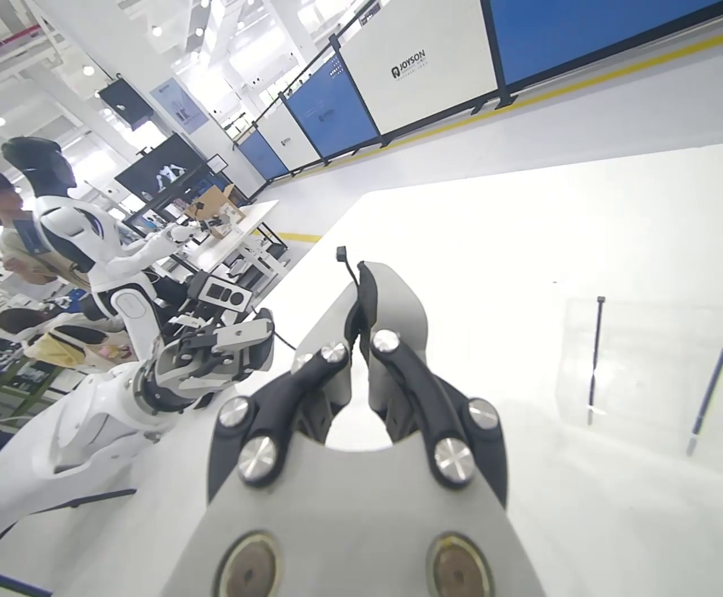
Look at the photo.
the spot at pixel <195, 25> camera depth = 3.37m
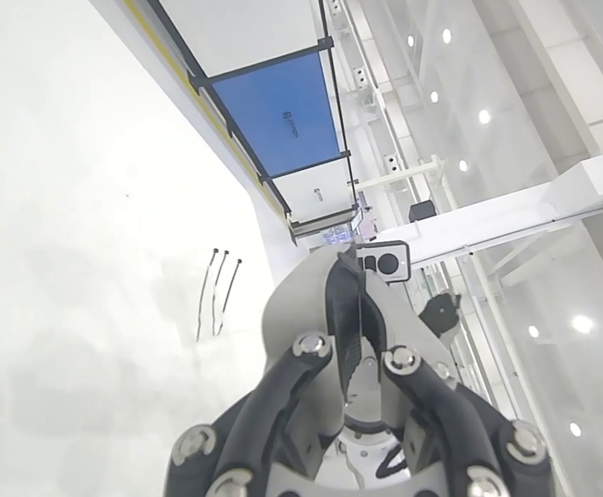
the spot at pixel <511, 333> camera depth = 4.31m
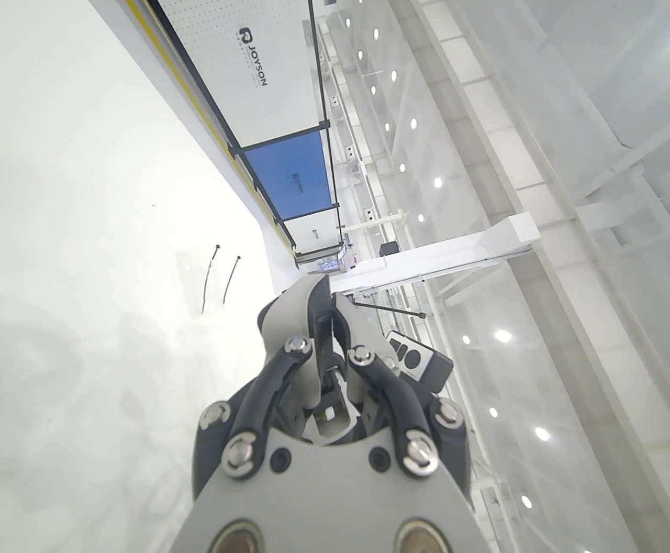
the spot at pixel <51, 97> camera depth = 0.19m
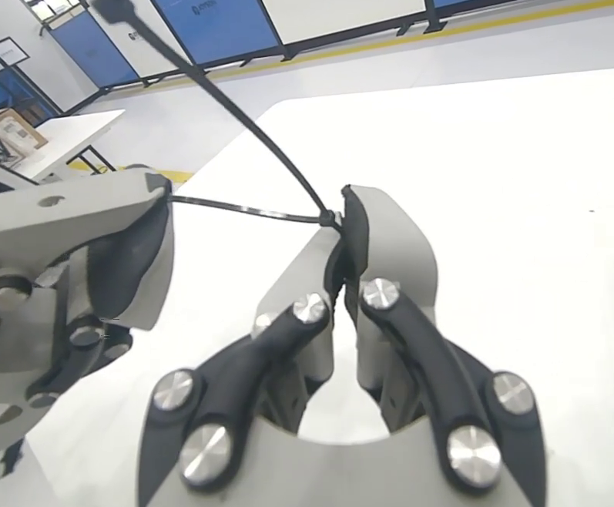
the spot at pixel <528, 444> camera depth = 0.06m
